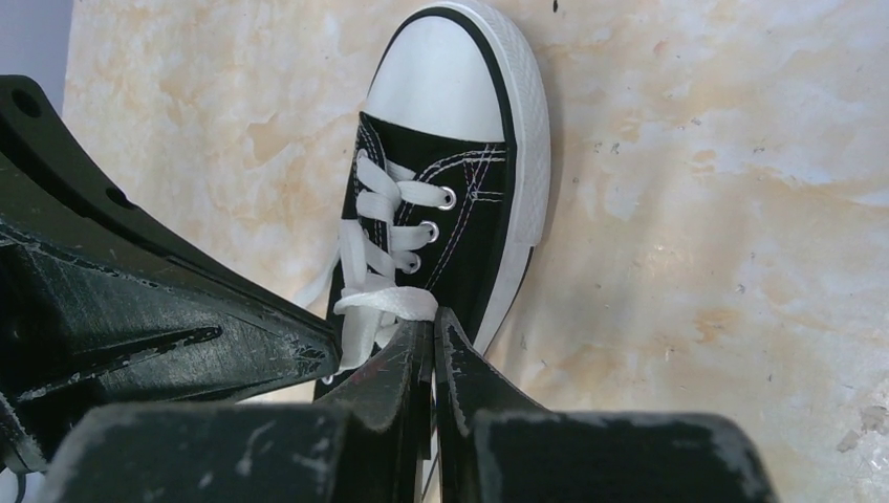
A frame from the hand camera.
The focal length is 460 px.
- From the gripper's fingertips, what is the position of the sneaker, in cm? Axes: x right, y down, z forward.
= (0.6, -5.0, 2.6)
